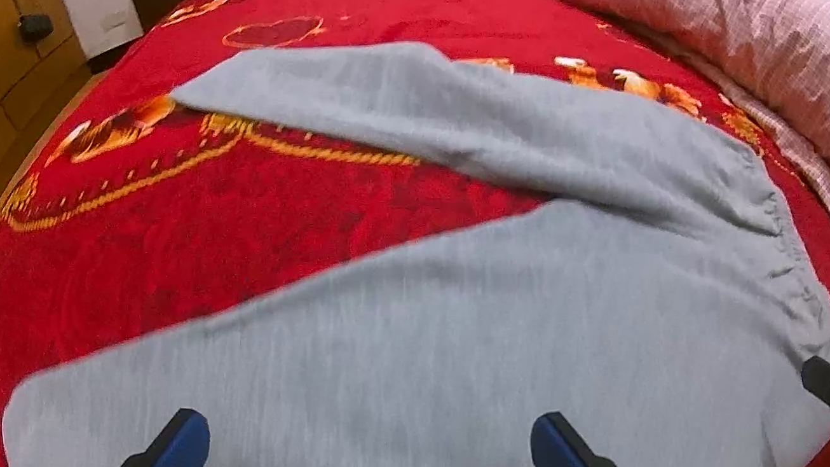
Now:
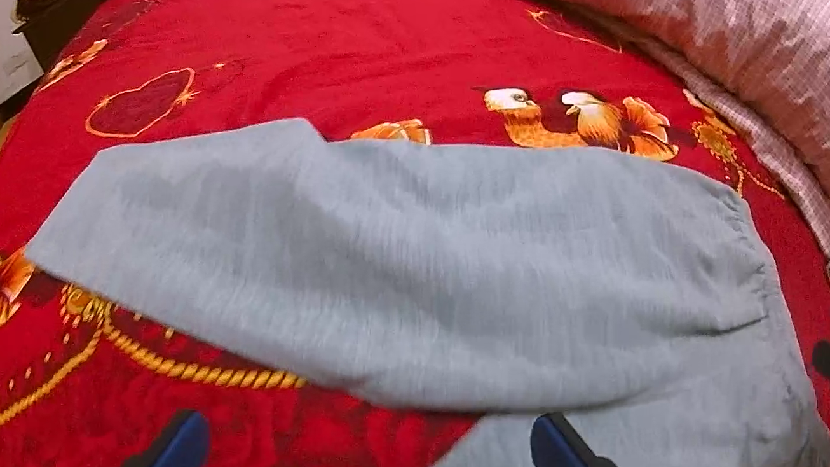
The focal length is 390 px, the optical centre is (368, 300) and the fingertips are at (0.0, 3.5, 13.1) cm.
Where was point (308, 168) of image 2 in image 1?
[429, 59]
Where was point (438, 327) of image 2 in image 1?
[521, 140]
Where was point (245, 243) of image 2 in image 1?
[379, 91]
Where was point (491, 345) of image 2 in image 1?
[558, 151]
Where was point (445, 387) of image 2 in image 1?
[528, 164]
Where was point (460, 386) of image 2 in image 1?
[538, 165]
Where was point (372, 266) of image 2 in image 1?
[476, 102]
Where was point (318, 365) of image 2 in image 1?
[434, 146]
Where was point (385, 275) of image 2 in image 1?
[486, 107]
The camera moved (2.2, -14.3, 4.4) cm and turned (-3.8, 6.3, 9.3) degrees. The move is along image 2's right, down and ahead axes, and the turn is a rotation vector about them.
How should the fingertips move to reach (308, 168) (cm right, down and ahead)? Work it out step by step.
Same point in image 1: (429, 59)
Lens distortion: too large to triangulate
Depth by eye ≈ 22.6 cm
Right of the camera ≈ -3.6 cm
Down from the camera ≈ -8.0 cm
From the fingertips = (right, down, depth) - fingertips = (-3.6, -8.0, 22.6) - (0.0, 3.5, 13.1) = (-3.6, -11.5, 9.5) cm
If I closed now, would that point be between the fingertips? no
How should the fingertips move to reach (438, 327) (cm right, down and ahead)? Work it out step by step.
Same point in image 1: (521, 140)
Lens distortion: too large to triangulate
Depth by eye ≈ 17.6 cm
Right of the camera = (x - centre x) * depth / focal length = (438 - 368) * 17.6 / 390 = 3.2 cm
Down from the camera = (y - centre y) * depth / focal length = (327 - 300) * 17.6 / 390 = 1.2 cm
From the fingertips = (right, down, depth) - fingertips = (3.2, 1.2, 17.6) - (0.0, 3.5, 13.1) = (3.2, -2.3, 4.5) cm
If I closed now, would that point be between the fingertips? no
